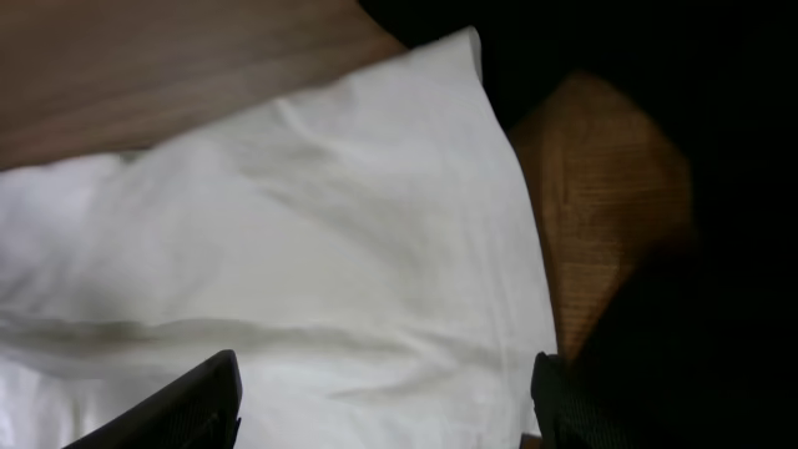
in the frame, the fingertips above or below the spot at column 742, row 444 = Above.
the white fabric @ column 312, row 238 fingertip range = 5.0 inches.
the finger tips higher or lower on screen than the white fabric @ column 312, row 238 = Lower.
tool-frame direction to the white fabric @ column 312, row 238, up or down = Down.
